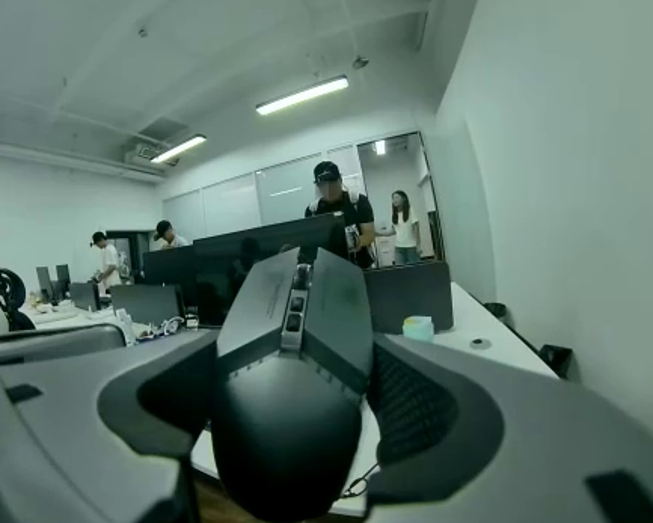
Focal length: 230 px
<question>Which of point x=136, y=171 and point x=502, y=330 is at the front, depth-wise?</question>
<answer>Point x=502, y=330.</answer>
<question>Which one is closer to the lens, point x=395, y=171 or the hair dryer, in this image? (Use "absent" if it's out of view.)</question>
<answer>absent</answer>
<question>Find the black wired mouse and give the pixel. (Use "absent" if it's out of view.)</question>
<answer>x=284, y=416</answer>
